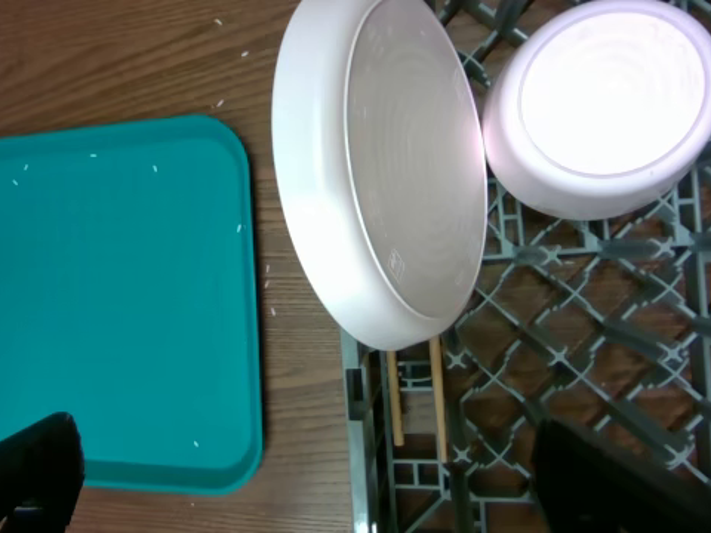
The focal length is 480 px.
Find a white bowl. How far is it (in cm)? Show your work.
Position in the image: (603, 105)
Opposite edges: (518, 50), (691, 165)
Size in the image = √((691 - 518)² + (165 - 50)²) = 208 px
Actual size ≈ 10.0 cm
Depth = focal length · actual size / size in the image = 480 · 10.0 / 208 = 23.1 cm
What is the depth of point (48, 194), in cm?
42.5
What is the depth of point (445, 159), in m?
0.245
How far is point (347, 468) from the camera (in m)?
0.371
